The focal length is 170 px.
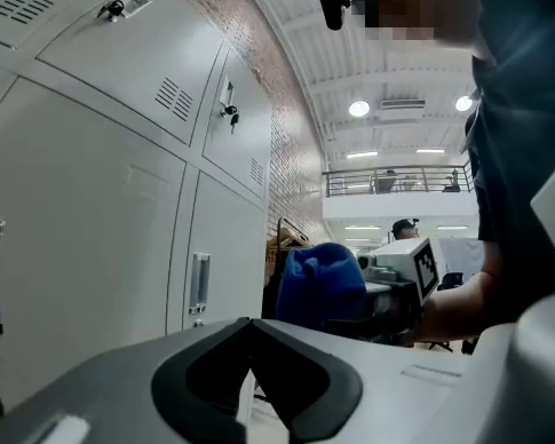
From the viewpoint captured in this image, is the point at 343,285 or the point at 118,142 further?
the point at 118,142

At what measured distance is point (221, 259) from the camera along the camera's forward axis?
0.322 metres

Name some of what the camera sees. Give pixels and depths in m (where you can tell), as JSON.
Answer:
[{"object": "cloth", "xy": [320, 284], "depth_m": 0.122}, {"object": "door", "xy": [77, 232]}]

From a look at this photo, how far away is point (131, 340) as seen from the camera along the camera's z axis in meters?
0.137

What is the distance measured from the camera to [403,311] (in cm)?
15.9

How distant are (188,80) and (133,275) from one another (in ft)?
1.160

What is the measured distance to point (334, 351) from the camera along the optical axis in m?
0.065

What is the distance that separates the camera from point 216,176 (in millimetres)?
325

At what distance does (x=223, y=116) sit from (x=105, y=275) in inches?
15.13

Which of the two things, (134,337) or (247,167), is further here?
(247,167)

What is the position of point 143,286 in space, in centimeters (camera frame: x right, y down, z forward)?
(-16.8, 8.1, 16.9)

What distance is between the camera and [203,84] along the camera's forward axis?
0.292 meters

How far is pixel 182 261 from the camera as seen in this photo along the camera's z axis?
234 millimetres

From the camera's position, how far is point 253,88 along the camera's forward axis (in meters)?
0.521

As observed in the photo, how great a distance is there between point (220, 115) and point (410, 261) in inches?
16.89

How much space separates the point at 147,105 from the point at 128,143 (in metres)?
0.072

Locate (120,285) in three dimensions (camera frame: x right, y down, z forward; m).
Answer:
(-0.179, 0.072, 0.142)

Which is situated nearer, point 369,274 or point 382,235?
point 369,274
